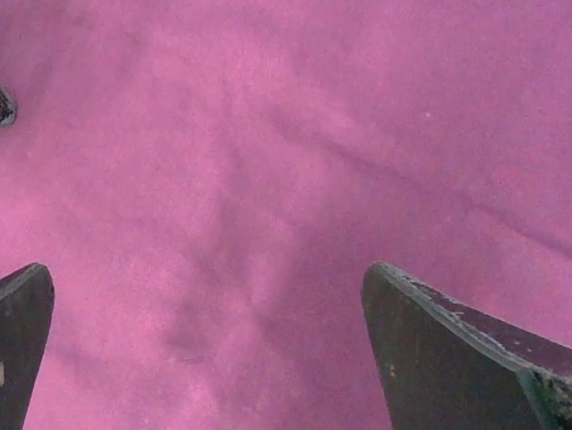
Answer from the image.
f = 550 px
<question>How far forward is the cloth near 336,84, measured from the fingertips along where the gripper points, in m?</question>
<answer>~0.167 meters</answer>
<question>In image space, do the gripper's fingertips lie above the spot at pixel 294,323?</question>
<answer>yes</answer>
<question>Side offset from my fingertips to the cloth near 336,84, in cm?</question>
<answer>right by 7.1 centimeters</answer>
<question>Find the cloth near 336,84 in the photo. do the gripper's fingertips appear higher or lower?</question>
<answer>lower</answer>
